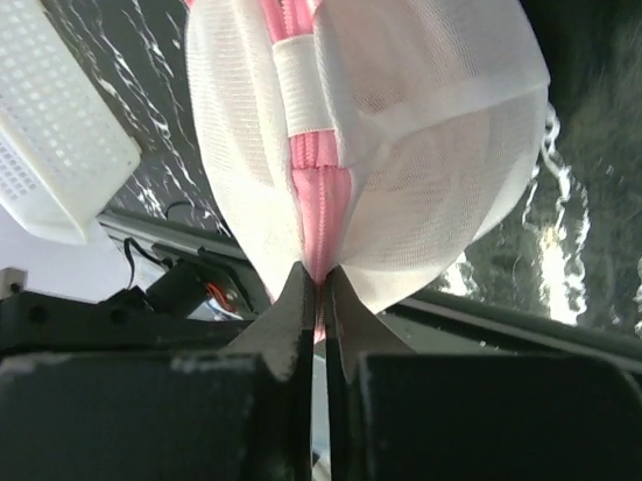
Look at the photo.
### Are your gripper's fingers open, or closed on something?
They are closed on the pink trim of the fabric.

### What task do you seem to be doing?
Handling a white mesh bag

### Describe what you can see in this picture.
A black gripper holds a white mesh fabric item with pink trim above a dark, marble-patterned surface, with a white perforated container off to the left.

